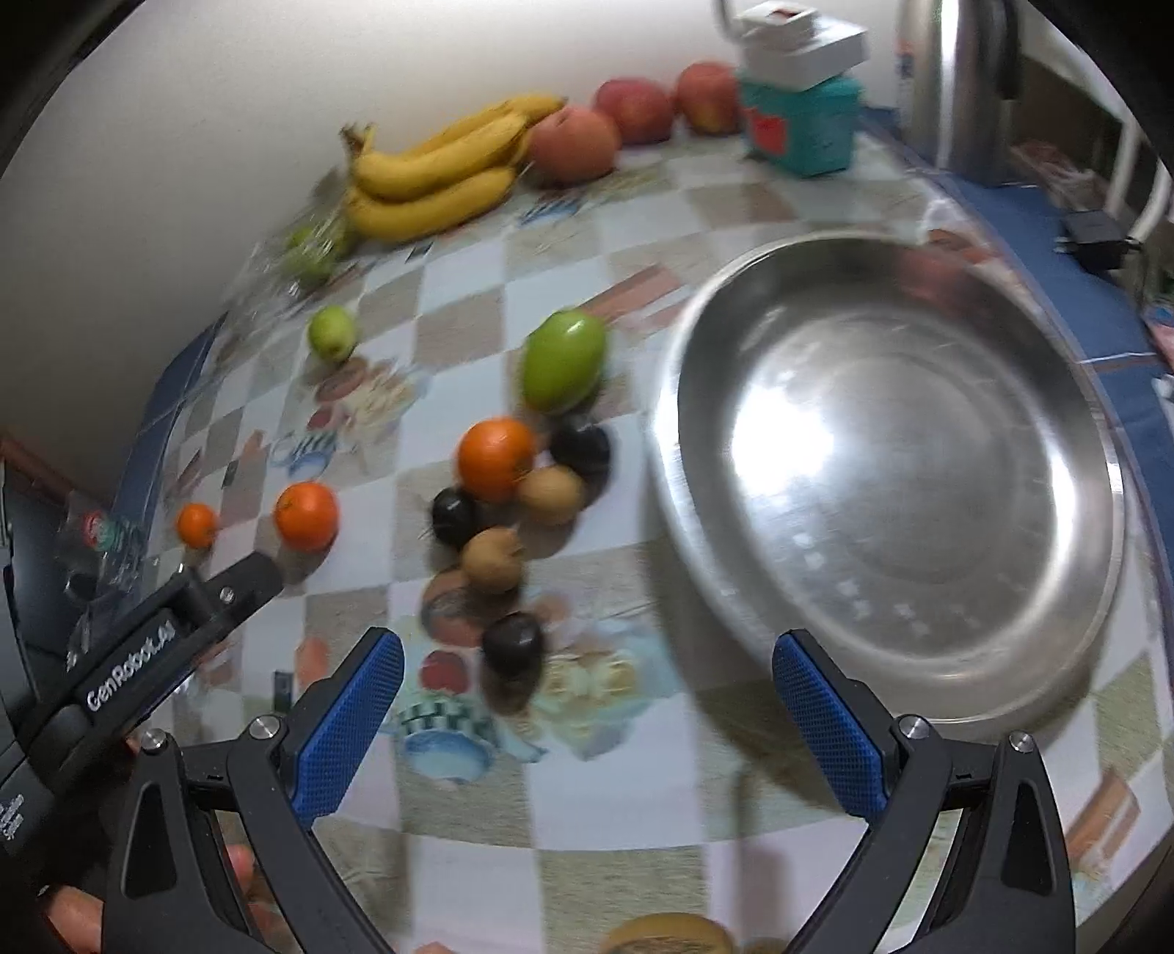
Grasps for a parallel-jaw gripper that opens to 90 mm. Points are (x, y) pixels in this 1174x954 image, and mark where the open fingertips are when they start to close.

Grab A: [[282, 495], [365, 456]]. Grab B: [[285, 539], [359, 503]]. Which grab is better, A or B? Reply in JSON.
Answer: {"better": "B", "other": "misses"}

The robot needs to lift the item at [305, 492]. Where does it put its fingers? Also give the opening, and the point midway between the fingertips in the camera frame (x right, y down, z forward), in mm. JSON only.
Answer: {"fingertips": [[299, 573], [340, 474]], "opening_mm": 62, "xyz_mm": [-151, 10, 224]}

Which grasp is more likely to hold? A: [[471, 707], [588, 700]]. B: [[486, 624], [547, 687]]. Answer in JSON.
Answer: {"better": "B", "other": "misses"}

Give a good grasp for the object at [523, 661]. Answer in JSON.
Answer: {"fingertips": [[507, 607], [539, 690]]}

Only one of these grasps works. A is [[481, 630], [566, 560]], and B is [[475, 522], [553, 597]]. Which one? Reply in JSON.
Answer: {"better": "B", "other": "slips"}

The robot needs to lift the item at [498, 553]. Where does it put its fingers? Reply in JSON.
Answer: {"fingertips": [[476, 616], [531, 518]]}

